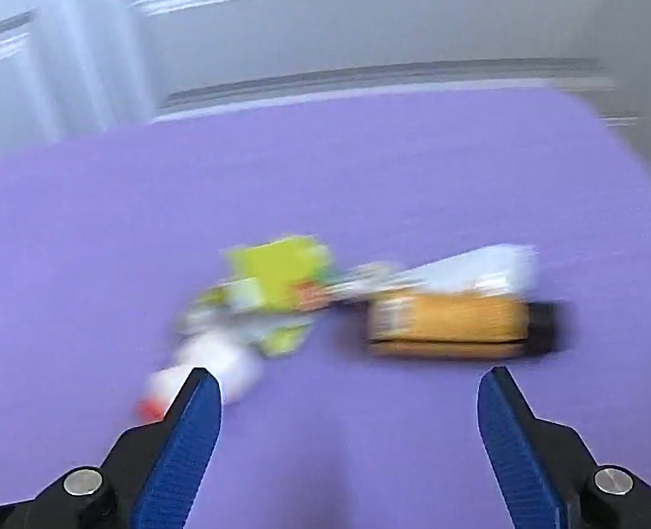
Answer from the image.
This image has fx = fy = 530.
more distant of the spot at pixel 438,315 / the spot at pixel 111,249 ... the spot at pixel 111,249
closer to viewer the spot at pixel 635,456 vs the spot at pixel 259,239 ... the spot at pixel 635,456
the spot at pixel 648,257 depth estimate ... 21 cm
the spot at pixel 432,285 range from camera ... 20 cm
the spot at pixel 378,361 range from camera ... 19 cm
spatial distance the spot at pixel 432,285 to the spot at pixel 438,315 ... 2 cm
